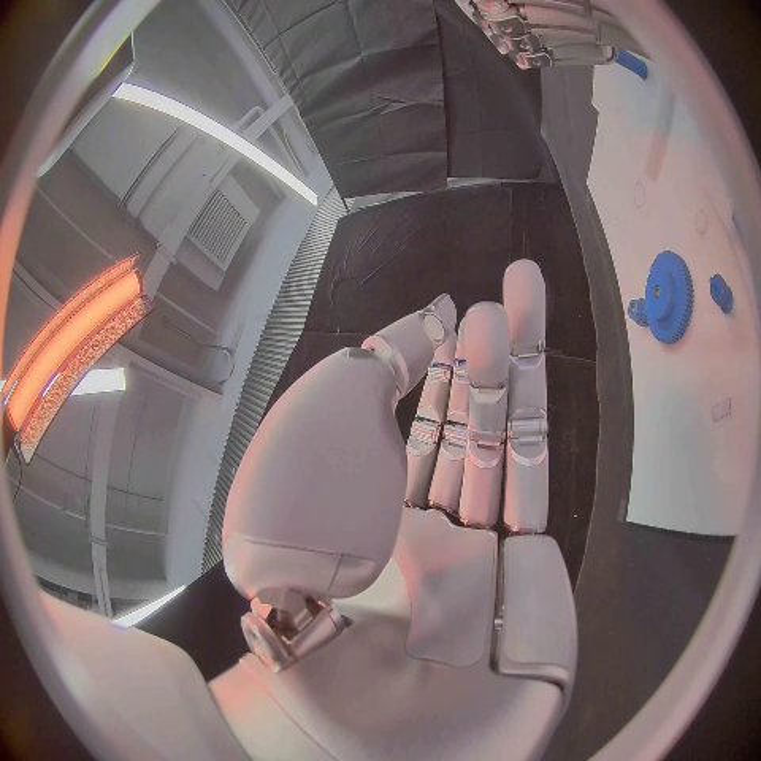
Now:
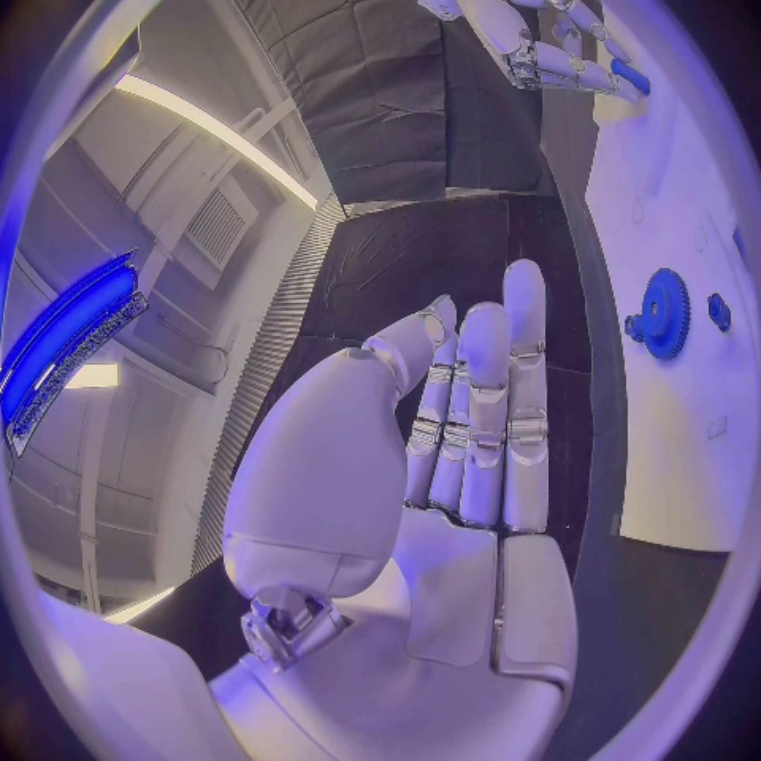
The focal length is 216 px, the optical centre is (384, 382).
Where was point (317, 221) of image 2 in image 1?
[319, 216]
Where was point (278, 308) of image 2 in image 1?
[282, 305]
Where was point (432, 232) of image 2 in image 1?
[434, 223]
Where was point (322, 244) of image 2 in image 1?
[324, 240]
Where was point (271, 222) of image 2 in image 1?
[273, 220]
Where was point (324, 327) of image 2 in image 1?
[328, 322]
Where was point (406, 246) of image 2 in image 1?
[409, 238]
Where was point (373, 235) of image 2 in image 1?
[375, 228]
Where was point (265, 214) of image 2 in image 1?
[266, 212]
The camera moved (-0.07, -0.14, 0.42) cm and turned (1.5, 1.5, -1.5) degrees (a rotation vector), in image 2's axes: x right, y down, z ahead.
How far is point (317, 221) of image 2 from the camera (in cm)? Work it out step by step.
Same point in image 1: (319, 216)
Lens distortion: too large to triangulate
Estimated depth ≈ 191.0 cm
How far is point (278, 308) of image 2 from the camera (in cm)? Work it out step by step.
Same point in image 1: (282, 305)
Lens distortion: too large to triangulate
Estimated depth ≈ 169.7 cm
